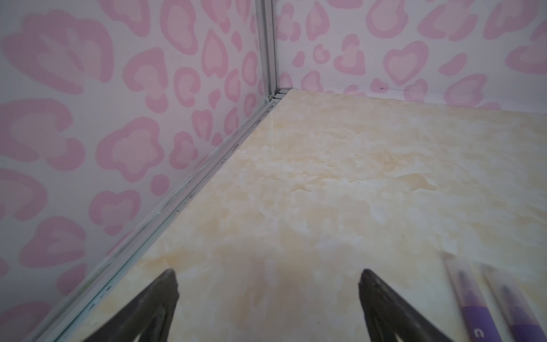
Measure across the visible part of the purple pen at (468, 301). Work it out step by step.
Actual size ≈ 2.0 cm
Edge pixels: (459, 305), (482, 295)
Size in pixels = √((482 - 459)² + (305 - 295)²) = 25 px
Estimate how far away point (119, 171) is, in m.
0.264
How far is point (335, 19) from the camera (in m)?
0.394
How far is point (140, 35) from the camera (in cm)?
24.6
